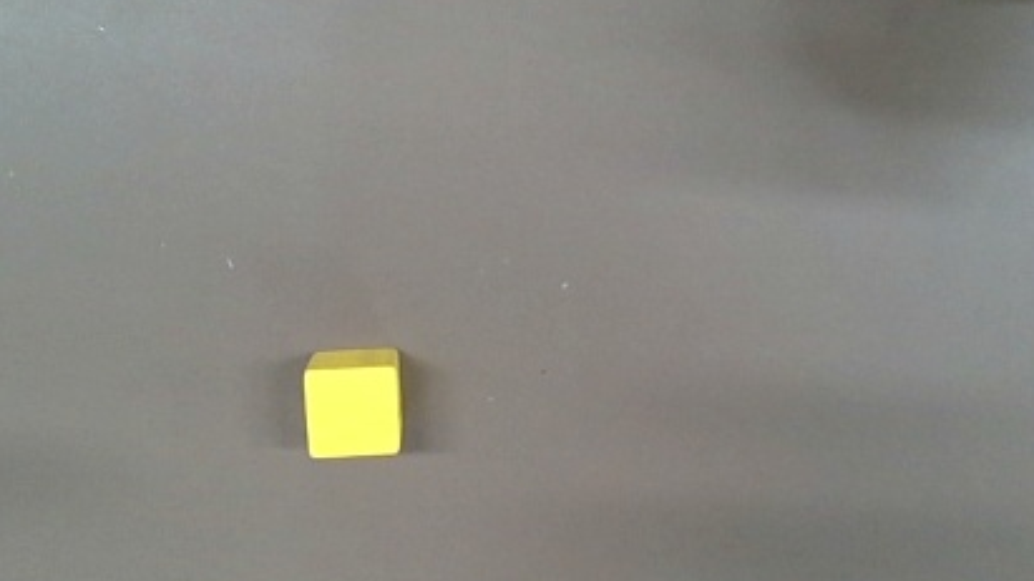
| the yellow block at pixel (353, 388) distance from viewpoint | 519 mm. |
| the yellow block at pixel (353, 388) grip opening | 51 mm. |
